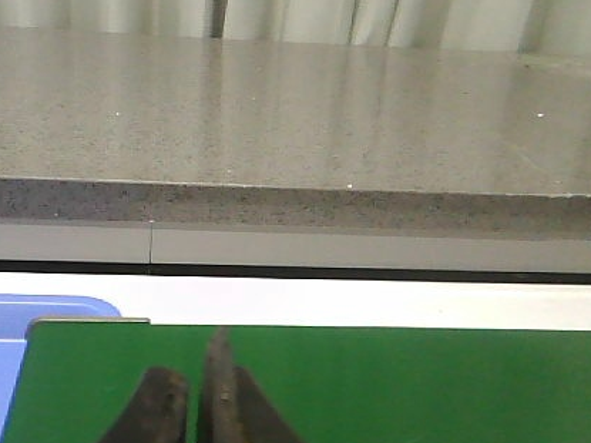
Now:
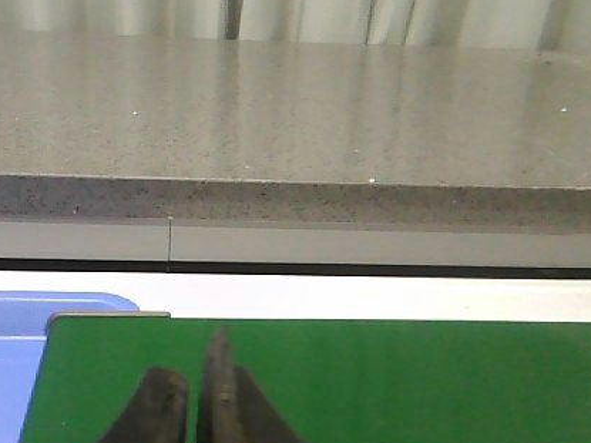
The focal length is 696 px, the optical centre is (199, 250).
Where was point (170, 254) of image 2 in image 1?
[150, 257]
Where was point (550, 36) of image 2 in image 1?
[530, 39]
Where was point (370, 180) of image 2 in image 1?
[349, 185]
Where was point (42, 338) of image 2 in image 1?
[21, 341]
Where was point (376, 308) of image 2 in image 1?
[354, 311]
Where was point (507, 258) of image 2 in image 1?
[483, 262]
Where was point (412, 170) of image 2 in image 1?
[391, 175]
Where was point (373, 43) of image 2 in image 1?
[356, 44]
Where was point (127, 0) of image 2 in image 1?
out of view
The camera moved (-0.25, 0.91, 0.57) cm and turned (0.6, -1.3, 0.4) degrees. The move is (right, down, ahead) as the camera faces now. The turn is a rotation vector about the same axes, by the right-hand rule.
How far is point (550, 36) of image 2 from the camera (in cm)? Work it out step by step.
Match in image 1: (530, 39)
Lens distortion: small
With the camera's turn undone = (530, 39) rotated by (-0.6, 1.3, -0.4) degrees = (547, 42)
Disparity in y = 42 - 36 = 6 px, too small to triangulate
Depth ≈ 116.8 cm
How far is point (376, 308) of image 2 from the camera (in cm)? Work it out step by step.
Match in image 1: (354, 311)
Lens distortion: small
With the camera's turn undone = (354, 311) rotated by (-0.6, 1.3, -0.4) degrees = (371, 318)
Disparity in y = 318 - 308 = 10 px
Pixels from centre = 318 - 250 = 68 px
Depth = (focal length × move down - pixels from centre × move ahead) / disparity = (696 × 0.91 - 68 × 0.57) / 10 = (633.36 - 38.76) / 10 = 594.6 / 10 = 59.5 cm
